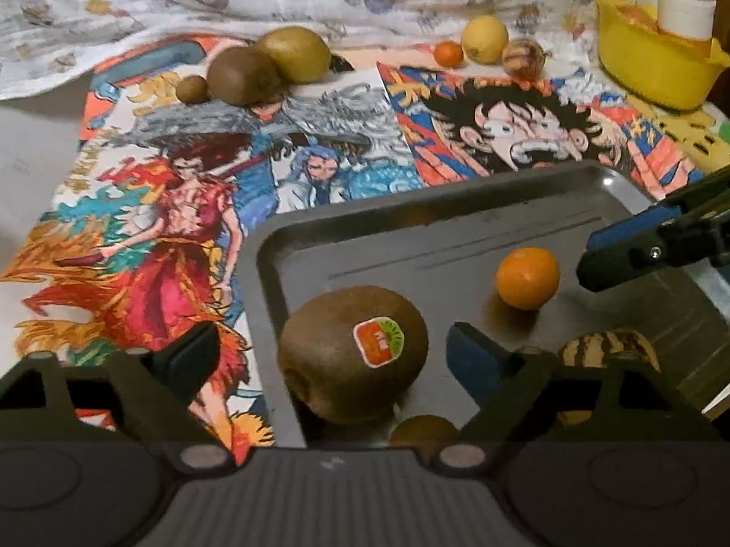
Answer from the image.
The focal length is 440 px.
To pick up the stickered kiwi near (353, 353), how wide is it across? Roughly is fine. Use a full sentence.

A gripper closing on the stickered kiwi near (353, 353) needs an opening of about 6 cm.

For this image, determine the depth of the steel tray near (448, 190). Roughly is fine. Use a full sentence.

From the lens, the steel tray near (448, 190) is about 28 cm away.

